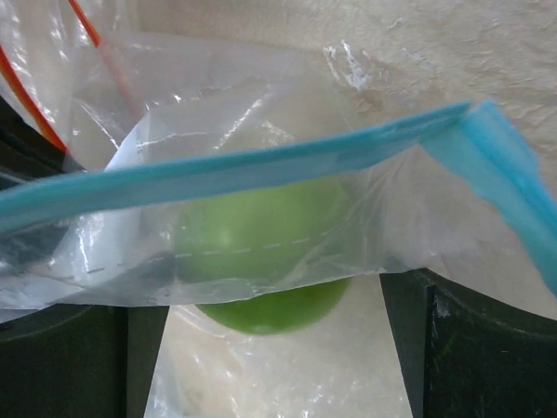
Depth estimate for the point at <359, 80>, please.
6.1 inches.
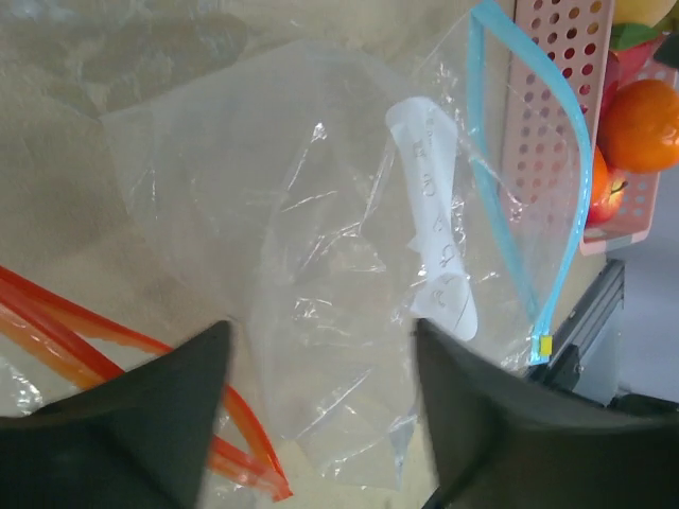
Depth estimate for the point at <447, 419>, please.
4.5 inches.
